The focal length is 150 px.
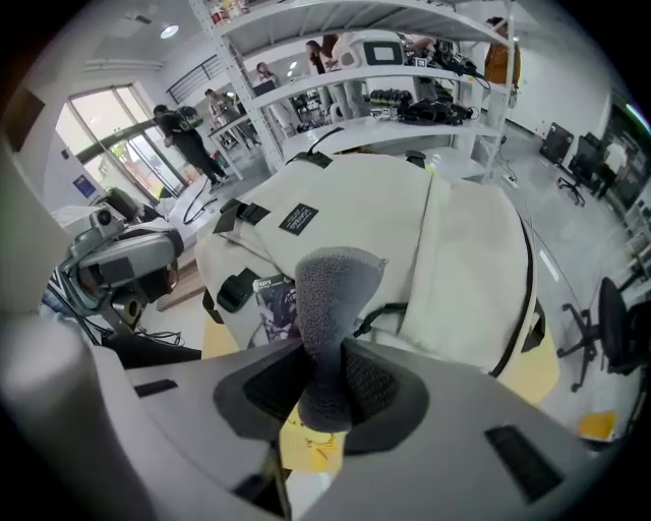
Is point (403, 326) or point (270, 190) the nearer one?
point (403, 326)

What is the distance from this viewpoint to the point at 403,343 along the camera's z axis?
116 millimetres

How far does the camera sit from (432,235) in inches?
5.60

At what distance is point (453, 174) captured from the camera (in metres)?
1.06

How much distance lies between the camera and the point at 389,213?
173mm

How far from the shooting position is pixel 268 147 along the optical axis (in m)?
0.67

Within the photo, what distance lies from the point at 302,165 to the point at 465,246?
28.5 cm

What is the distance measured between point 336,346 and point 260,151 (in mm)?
3490

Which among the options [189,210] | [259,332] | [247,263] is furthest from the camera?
[189,210]

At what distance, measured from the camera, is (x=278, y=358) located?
0.239ft

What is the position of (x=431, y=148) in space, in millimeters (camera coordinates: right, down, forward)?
(1268, -1363, 1334)

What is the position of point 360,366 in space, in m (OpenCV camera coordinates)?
(0.021, 0.060, 0.078)

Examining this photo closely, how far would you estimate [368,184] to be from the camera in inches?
7.66

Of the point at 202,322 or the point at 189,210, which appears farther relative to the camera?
the point at 189,210

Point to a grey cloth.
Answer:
(331, 290)

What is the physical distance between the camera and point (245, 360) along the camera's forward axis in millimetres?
65

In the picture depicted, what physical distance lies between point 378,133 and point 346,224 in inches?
38.94

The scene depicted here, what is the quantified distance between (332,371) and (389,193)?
0.21m
